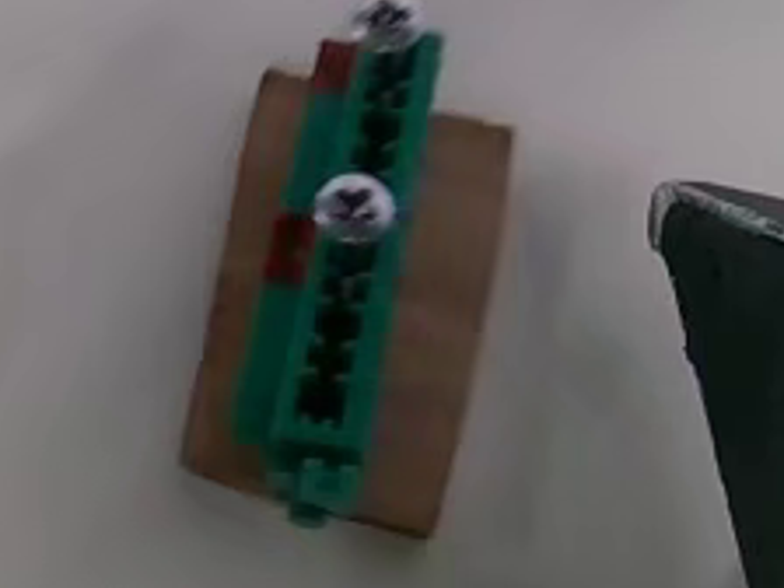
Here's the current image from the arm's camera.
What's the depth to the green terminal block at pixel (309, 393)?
11.9 cm

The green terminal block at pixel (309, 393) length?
4.8 cm

